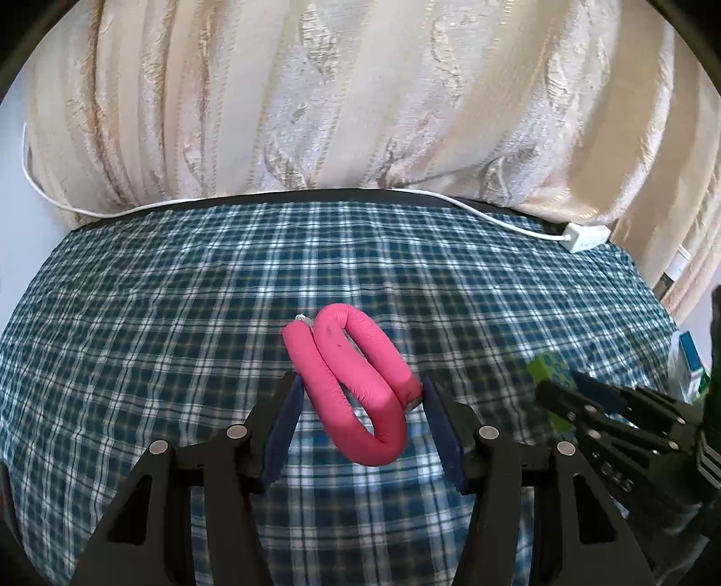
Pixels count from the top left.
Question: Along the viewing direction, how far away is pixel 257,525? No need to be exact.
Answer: approx. 11cm

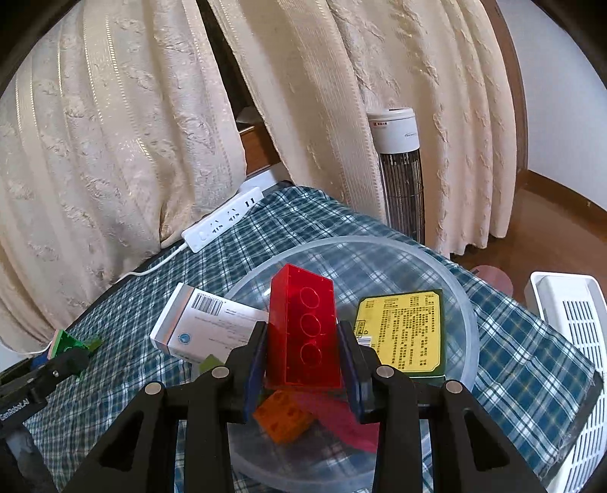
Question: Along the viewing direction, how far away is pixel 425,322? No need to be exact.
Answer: approx. 13cm

